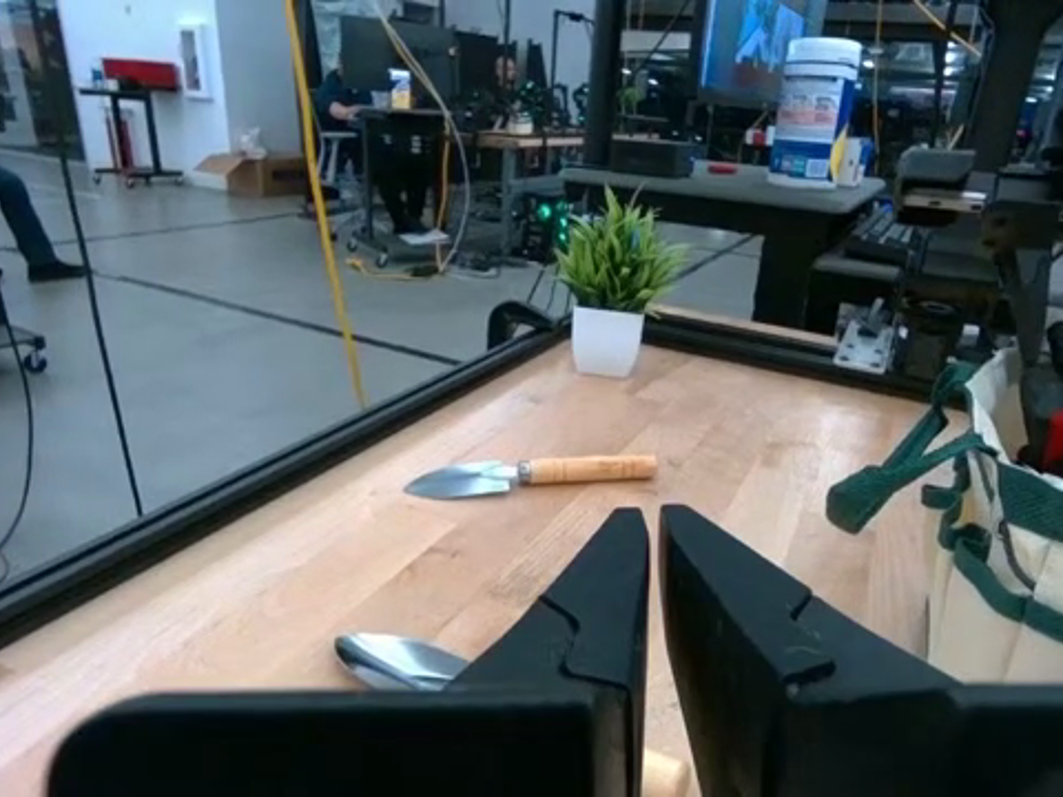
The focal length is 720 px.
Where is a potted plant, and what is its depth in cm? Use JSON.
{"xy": [621, 264], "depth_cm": 65.6}
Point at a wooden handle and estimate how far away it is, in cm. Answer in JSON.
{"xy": [576, 468], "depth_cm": 49.4}
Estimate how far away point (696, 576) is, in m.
0.083
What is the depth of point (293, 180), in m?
5.787
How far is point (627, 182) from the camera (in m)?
1.135
